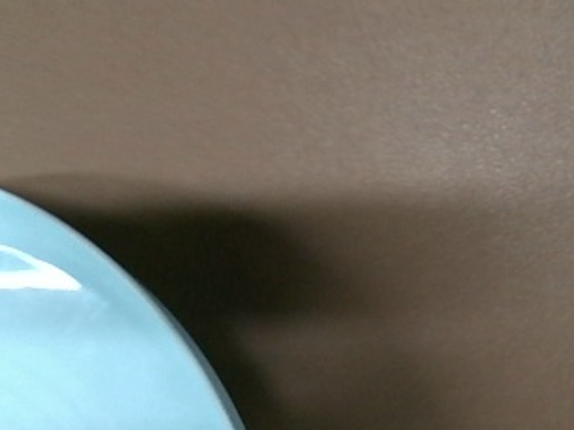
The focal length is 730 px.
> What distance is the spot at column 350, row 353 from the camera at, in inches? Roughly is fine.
About 7 inches
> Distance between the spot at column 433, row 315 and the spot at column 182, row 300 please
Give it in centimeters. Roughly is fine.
About 6 centimeters
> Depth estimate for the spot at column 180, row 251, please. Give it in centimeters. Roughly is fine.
About 18 centimeters
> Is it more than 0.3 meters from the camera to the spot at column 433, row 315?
No
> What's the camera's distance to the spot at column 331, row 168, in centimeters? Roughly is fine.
About 18 centimeters
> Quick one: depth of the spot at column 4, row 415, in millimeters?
About 167 millimeters
